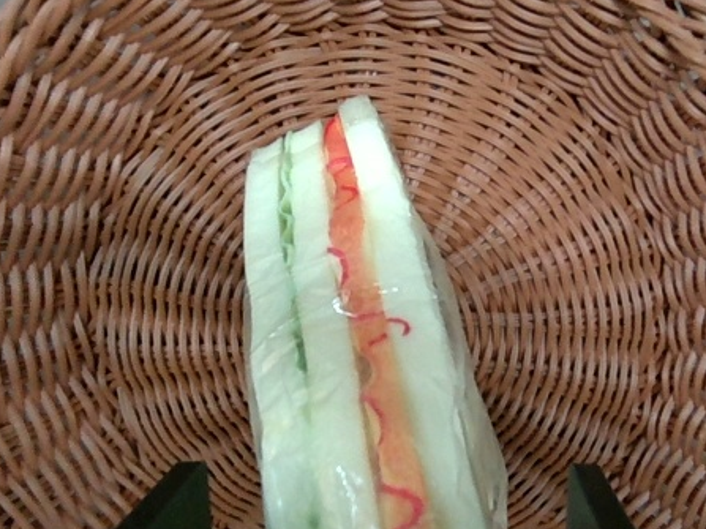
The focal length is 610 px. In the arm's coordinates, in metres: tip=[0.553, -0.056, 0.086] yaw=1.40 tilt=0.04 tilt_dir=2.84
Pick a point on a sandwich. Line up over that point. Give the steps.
Sandwich: at (364, 395)
Spot straight below the gripper: (393, 474)
Offset right in the image ≈ -0.004 m
Offset up in the image ≈ 0.029 m
Image right, in the arm's axes = (cos(yaw), sin(yaw)) = (cos(1.40), sin(1.40)) = (0.170, 0.985)
Image up, in the arm's axes = (-sin(yaw), cos(yaw)) = (-0.985, 0.170)
Move = offset right × image right + offset up × image up = -0.004 × (0.170, 0.985) + 0.029 × (-0.985, 0.170) = (-0.029, 0.001) m
Goal = tip + move = (0.553, -0.056) + (-0.029, 0.001) = (0.524, -0.055) m
Length of the move = √((-0.029)² + 0.001²) = 0.029 m
Lined up before moving (within 0.02 m)? 0.029 ≥ 0.02, so no
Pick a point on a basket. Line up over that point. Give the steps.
Basket: at (673, 207)
Spot straight below the gripper: (393, 474)
Offset right in the image ≈ 0.097 m
Offset up in the image ≈ 0.068 m
Image right, in the arm's axes = (cos(yaw), sin(yaw)) = (cos(1.40), sin(1.40)) = (0.170, 0.985)
Image up, in the arm's axes = (-sin(yaw), cos(yaw)) = (-0.985, 0.170)
Move = offset right × image right + offset up × image up = 0.097 × (0.170, 0.985) + 0.068 × (-0.985, 0.170) = (-0.050, 0.107) m
Goal = tip + move = (0.553, -0.056) + (-0.050, 0.107) = (0.503, 0.051) m
Length of the move = √((-0.050)² + 0.107²) = 0.118 m
Lined up before moving (within 0.02 m)? 0.118 ≥ 0.02, so no
